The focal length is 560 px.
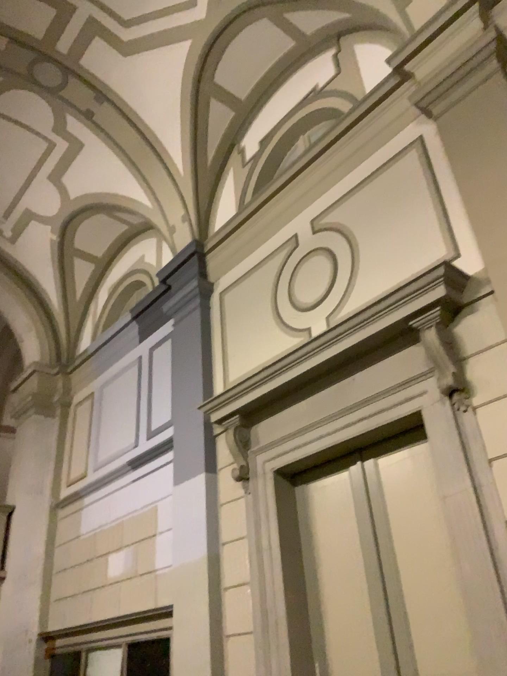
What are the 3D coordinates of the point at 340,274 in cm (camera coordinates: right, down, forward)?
(76, -49, 486)

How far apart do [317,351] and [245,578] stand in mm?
1978

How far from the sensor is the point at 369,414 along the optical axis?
4152 millimetres

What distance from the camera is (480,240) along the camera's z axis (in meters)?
3.76

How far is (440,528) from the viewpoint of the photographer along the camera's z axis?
3.71 metres

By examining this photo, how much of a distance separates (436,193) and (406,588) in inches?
111

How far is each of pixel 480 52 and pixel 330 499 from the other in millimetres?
3538

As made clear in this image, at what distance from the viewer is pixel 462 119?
411cm

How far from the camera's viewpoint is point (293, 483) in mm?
4875

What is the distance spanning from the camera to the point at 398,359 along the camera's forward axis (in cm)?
404

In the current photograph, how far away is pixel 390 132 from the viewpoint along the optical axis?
4.88m

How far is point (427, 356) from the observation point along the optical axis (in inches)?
151

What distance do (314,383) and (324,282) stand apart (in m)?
0.94

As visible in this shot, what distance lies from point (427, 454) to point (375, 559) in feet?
2.81

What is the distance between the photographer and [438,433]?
3668 mm

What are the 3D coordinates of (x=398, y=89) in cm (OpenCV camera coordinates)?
(125, -205, 480)

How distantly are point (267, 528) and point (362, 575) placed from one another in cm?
86

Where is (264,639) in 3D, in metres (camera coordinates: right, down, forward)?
(0.09, 2.35, 4.30)
